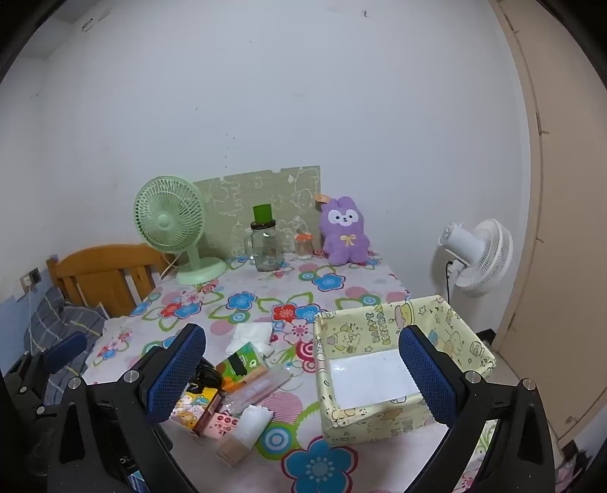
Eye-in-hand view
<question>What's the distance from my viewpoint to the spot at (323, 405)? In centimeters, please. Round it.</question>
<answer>18 centimeters.</answer>
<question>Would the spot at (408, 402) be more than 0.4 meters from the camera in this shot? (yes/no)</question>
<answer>No.</answer>
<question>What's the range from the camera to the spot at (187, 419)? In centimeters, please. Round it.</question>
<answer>21 centimeters.</answer>
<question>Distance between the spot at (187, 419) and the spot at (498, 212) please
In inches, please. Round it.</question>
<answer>48 inches.</answer>
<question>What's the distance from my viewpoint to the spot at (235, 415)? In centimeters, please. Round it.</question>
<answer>26 centimeters.</answer>
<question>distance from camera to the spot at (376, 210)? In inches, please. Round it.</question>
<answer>30 inches.</answer>
